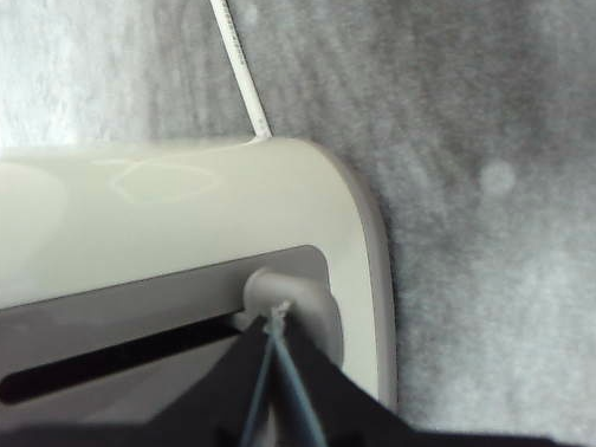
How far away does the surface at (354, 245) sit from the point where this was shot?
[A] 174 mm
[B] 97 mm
[A]
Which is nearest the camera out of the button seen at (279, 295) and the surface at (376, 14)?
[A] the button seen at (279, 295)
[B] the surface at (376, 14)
[A]
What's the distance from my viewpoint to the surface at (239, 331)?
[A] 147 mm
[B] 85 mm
[A]
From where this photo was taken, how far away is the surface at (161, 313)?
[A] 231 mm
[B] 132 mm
[B]
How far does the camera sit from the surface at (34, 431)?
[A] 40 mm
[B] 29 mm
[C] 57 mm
[C]
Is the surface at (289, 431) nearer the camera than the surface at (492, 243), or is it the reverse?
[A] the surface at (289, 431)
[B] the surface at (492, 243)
[A]
